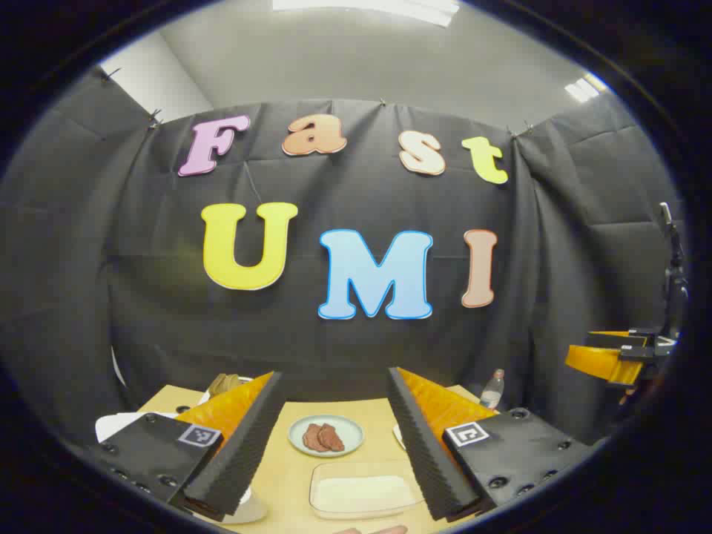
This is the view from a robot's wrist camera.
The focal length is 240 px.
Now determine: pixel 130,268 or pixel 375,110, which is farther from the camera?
Pixel 375,110
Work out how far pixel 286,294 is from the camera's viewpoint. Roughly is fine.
29 inches
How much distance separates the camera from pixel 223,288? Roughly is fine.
28 inches
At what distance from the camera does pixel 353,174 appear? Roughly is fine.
32 inches
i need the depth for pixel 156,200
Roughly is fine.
27 inches
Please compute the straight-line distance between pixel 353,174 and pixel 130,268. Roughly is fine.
38 inches
